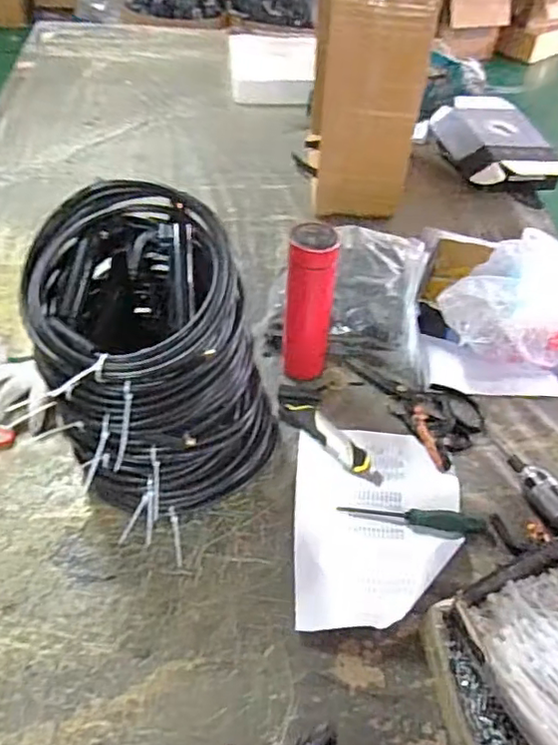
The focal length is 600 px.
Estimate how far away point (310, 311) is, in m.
0.810
